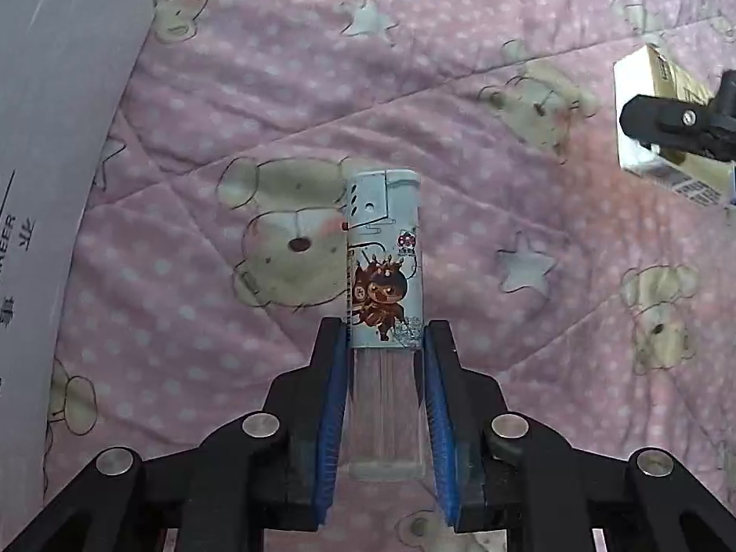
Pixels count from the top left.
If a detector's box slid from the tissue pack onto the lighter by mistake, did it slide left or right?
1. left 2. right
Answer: 1.
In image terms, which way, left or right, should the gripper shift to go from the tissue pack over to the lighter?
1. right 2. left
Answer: 2.
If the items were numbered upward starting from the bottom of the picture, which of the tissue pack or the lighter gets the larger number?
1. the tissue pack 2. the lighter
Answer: 1.
